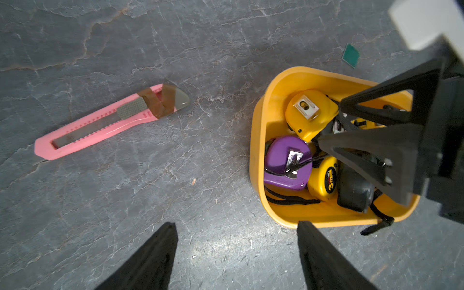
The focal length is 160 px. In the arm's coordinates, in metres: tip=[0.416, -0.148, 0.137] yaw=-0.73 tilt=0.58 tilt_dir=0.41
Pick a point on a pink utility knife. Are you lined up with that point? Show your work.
Pink utility knife: at (160, 100)
Spot straight below the gripper: (208, 187)
Offset right in the picture ≈ -0.059 m
Offset up in the picture ≈ 0.100 m
Picture right, in the arm's axes = (cos(yaw), sin(yaw)) = (cos(-0.73), sin(-0.73)) = (0.745, -0.667)
Picture up, in the arm's axes = (-sin(yaw), cos(yaw)) = (0.667, 0.745)
Move = offset right × picture right + offset up × picture up = -0.059 × (0.745, -0.667) + 0.100 × (0.667, 0.745) = (0.023, 0.114) m
Goal = tip + move = (0.416, -0.148) + (0.023, 0.114) = (0.439, -0.034) m
Distance to move = √(0.023² + 0.114²) = 0.116 m
Lined up (within 0.02 m)? 0.116 ≥ 0.02, so no
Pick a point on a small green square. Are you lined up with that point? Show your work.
Small green square: at (350, 56)
Spot straight below the gripper: (208, 187)
Offset right in the picture ≈ 0.240 m
Offset up in the picture ≈ 0.195 m
Picture right, in the arm's axes = (cos(yaw), sin(yaw)) = (cos(-0.73), sin(-0.73)) = (0.745, -0.667)
Picture up, in the arm's axes = (-sin(yaw), cos(yaw)) = (0.667, 0.745)
Move = offset right × picture right + offset up × picture up = 0.240 × (0.745, -0.667) + 0.195 × (0.667, 0.745) = (0.309, -0.015) m
Goal = tip + move = (0.416, -0.148) + (0.309, -0.015) = (0.725, -0.163) m
Distance to move = √(0.309² + (-0.015)²) = 0.309 m
Lined up (within 0.02 m)? 0.309 ≥ 0.02, so no
